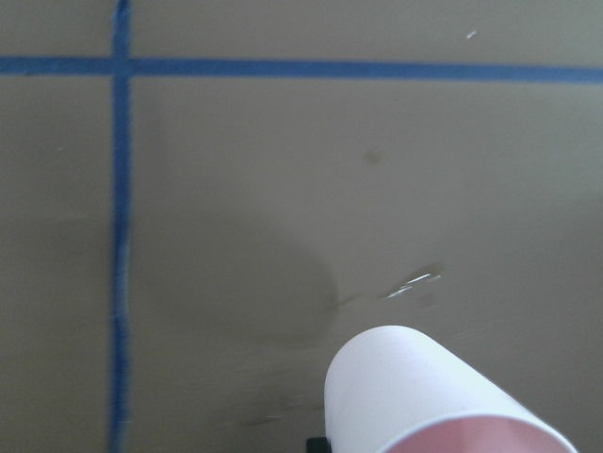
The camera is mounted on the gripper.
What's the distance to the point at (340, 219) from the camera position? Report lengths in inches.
Estimated at 10.3 in.
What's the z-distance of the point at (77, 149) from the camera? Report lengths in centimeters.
It's about 24.2 cm away.
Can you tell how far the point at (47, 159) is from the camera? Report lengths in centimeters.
The camera is 24.0 cm from the point at (47, 159).
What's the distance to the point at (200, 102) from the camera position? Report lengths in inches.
I'd estimate 9.8 in.
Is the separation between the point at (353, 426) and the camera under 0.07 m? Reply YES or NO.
NO
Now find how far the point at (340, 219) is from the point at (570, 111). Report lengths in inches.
6.4 in or so.
